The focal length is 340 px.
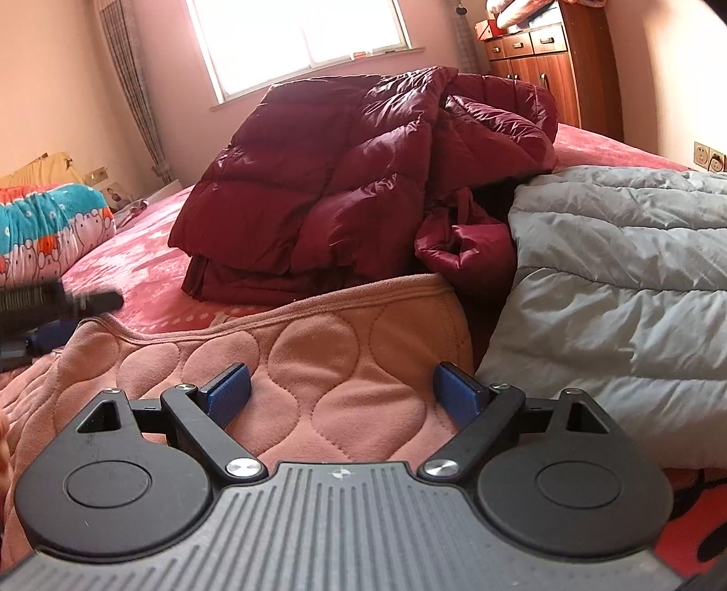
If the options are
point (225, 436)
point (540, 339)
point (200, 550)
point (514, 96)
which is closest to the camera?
point (200, 550)

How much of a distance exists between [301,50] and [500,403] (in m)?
2.387

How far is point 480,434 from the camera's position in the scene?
0.067 metres

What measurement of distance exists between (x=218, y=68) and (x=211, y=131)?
465mm

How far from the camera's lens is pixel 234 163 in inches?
12.22

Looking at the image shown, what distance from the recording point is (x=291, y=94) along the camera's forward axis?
1.022 ft

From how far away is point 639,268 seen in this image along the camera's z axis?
112 millimetres

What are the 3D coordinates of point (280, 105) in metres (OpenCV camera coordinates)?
(-0.076, -0.195, 0.314)

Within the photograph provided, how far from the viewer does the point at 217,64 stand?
179.0 cm

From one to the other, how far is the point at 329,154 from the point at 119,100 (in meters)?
2.466

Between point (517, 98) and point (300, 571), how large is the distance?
1.443 feet

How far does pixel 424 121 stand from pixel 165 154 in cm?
238.3

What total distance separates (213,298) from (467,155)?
0.777 ft

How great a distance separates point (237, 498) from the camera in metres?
0.047

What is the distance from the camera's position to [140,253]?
1.710 feet

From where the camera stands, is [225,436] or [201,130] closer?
[225,436]

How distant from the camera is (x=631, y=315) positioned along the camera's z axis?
10.3cm

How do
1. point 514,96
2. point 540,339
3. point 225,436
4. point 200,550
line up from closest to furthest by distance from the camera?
point 200,550
point 225,436
point 540,339
point 514,96

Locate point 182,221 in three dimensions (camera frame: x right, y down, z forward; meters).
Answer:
(-0.187, -0.075, 0.334)

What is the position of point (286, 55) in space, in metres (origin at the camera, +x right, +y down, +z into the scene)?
(-0.435, -1.550, 1.818)

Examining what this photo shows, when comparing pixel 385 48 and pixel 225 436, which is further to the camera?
pixel 385 48

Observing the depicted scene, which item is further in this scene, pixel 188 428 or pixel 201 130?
pixel 201 130

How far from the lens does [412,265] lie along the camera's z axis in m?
0.200
